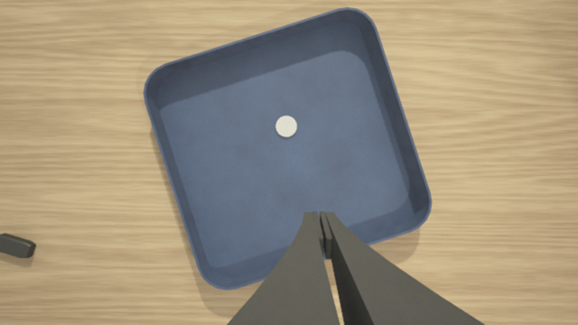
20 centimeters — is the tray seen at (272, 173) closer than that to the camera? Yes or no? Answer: No
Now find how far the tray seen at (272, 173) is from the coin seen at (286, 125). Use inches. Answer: Around 2.1 inches
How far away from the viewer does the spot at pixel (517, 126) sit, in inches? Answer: Around 12.2 inches
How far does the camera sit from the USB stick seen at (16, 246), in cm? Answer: Around 29.5 centimeters
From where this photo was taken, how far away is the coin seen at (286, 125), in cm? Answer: Around 30.2 centimeters
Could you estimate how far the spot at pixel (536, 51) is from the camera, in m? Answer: Around 0.310 meters
